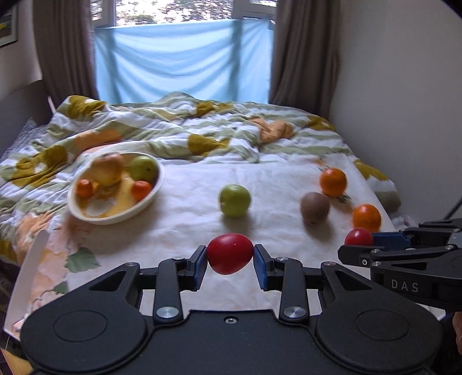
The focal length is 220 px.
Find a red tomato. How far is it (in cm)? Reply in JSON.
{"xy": [230, 254], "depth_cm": 13.5}
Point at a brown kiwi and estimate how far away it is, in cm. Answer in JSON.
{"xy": [315, 207], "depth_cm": 32.4}
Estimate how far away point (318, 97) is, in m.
1.318
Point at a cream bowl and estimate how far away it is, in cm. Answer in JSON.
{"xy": [115, 218], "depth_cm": 29.0}
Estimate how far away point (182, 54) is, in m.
1.210
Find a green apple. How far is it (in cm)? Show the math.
Position in the image: (234, 200)
Edges: (234, 184), (234, 217)
Apparent size = 217 - 184 = 33 px
Actual size ≈ 5.2 cm
Depth = focal length × actual size / apparent size = 220 × 5.2 / 33 = 34.7 cm
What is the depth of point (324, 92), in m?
1.236
